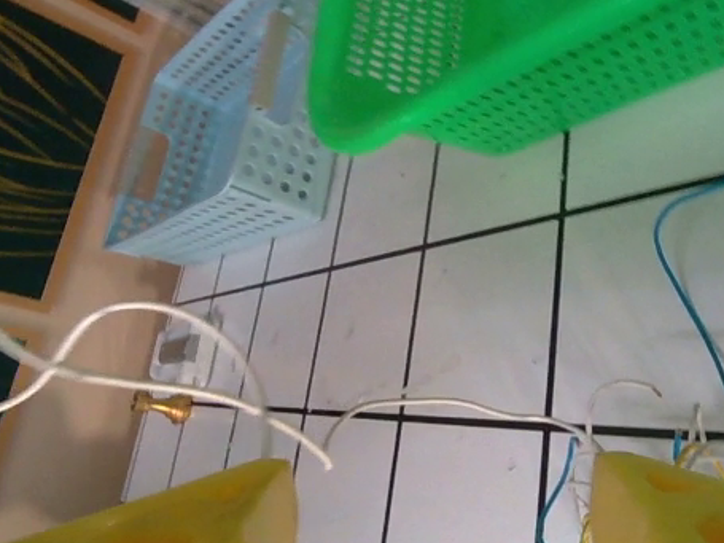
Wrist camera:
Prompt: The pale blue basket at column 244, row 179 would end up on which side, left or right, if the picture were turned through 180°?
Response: Right.

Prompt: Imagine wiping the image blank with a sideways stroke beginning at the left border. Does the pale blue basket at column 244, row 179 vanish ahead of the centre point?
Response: Yes.

